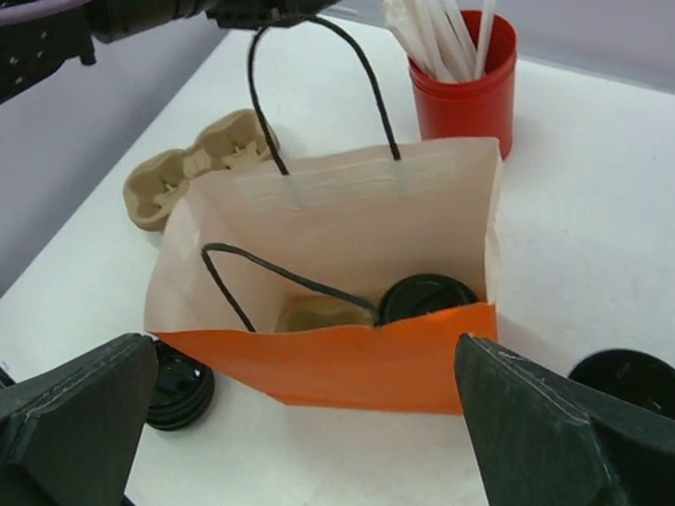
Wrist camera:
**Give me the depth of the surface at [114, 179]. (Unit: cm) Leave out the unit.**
78.4

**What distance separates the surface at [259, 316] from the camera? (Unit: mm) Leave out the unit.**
494

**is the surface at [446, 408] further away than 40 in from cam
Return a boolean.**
false

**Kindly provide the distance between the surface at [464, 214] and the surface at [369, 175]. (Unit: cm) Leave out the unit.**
7.9

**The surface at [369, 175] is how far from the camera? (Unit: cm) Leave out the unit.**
36.0

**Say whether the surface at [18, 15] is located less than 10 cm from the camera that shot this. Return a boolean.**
false

